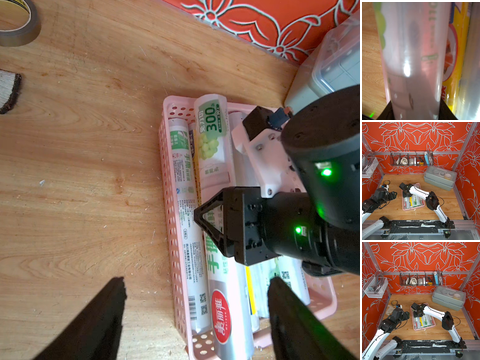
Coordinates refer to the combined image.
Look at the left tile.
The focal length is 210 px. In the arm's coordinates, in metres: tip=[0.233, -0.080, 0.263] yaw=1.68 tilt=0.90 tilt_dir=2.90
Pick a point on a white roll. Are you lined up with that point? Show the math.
White roll: at (224, 297)
Spot straight below the gripper: (128, 263)
Error right in the picture ≈ 0.098 m
Error up in the picture ≈ -0.032 m
Picture right, in the arm's axes = (cos(yaw), sin(yaw)) = (cos(1.68), sin(1.68)) = (-0.109, 0.994)
Picture up, in the arm's axes = (-sin(yaw), cos(yaw)) = (-0.994, -0.109)
Move = error right * picture right + error up * picture up = 0.098 * (-0.109, 0.994) + (-0.032) * (-0.994, -0.109) = (0.021, 0.101) m
Target = tip + move = (0.233, -0.080) + (0.021, 0.101) = (0.254, 0.021) m
Distance to move = sqrt(0.021^2 + 0.101^2) = 0.103 m
Lined up (within 0.02 m)? 0.103 >= 0.02, so no
